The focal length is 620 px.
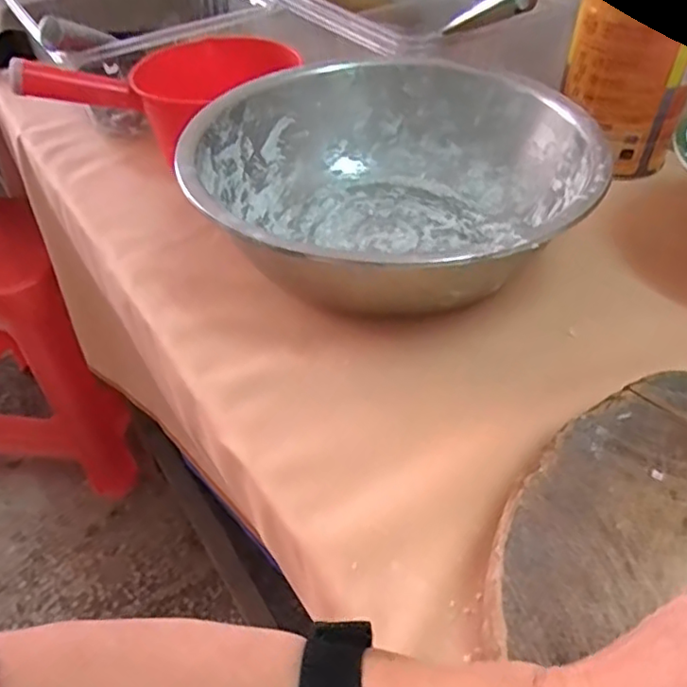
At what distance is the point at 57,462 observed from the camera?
119.5 cm

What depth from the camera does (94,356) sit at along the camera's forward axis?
918mm

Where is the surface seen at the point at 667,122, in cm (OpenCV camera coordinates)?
(33.0, -22.5, 63.0)

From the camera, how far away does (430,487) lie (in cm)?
38.6

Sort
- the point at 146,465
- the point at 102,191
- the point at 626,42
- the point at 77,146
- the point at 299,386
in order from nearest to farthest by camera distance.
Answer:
the point at 299,386 → the point at 626,42 → the point at 102,191 → the point at 77,146 → the point at 146,465

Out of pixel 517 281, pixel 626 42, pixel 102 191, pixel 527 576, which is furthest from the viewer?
pixel 102 191

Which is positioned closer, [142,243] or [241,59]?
[142,243]

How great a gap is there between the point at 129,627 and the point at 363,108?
56.2 cm

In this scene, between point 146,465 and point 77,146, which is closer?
point 77,146

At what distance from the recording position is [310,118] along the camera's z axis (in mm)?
640

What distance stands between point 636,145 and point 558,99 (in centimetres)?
13.6

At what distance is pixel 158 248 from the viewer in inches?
22.50

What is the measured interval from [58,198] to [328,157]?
309mm

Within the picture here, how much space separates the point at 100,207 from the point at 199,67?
19.7cm

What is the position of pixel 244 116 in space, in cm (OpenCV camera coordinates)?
(-9.5, -21.7, 59.1)

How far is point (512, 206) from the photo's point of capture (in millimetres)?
597

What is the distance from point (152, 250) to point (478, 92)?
0.354 m

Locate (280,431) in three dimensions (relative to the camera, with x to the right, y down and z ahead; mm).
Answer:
(-44, 60, 424)

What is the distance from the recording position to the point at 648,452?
35.9 cm

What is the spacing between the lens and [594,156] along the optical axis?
1.574ft

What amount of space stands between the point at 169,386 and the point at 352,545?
0.211 m

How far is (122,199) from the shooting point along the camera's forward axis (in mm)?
639

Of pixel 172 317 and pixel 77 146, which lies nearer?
pixel 172 317
